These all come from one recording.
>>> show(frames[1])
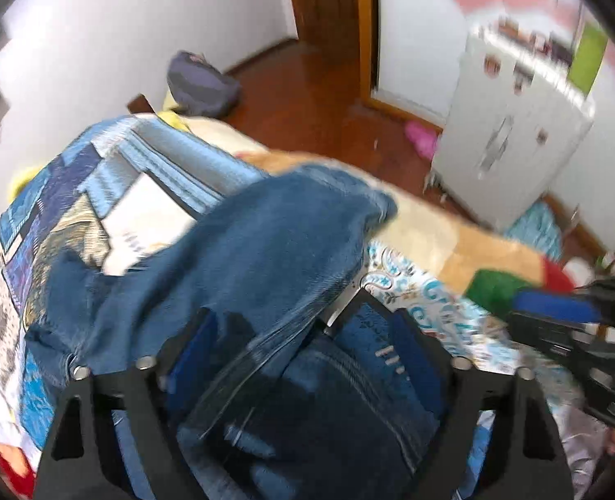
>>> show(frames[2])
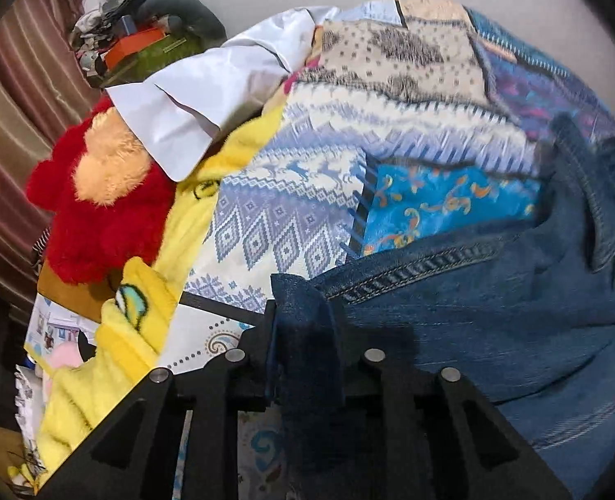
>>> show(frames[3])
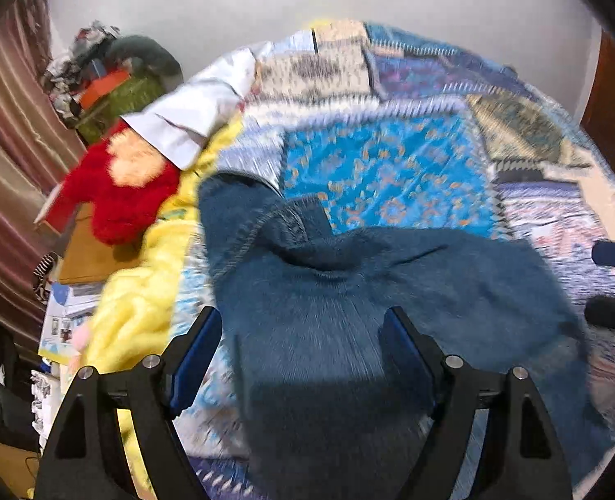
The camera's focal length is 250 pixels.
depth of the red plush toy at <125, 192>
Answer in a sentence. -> From where the picture was taken, the red plush toy at <125, 192> is about 30.9 cm away.
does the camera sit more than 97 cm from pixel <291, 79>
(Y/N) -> N
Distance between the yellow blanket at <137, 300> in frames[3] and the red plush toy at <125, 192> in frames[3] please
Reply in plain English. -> Straight-line distance, the yellow blanket at <137, 300> in frames[3] to the red plush toy at <125, 192> in frames[3]: 23.4 cm.
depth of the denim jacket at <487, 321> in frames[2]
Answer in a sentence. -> Along the camera's viewing axis, the denim jacket at <487, 321> in frames[2] is 9.8 cm out.
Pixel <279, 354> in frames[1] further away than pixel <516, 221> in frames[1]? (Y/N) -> N
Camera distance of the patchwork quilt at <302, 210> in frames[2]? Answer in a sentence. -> From where the picture was taken, the patchwork quilt at <302, 210> in frames[2] is about 13.4 cm away.
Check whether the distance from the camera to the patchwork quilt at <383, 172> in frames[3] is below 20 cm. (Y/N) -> N
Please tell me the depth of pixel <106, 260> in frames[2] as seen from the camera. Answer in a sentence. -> The range from the camera to pixel <106, 260> in frames[2] is 19.0 cm.
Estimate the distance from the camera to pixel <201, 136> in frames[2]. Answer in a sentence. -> Pixel <201, 136> in frames[2] lies at roughly 23.1 cm from the camera.
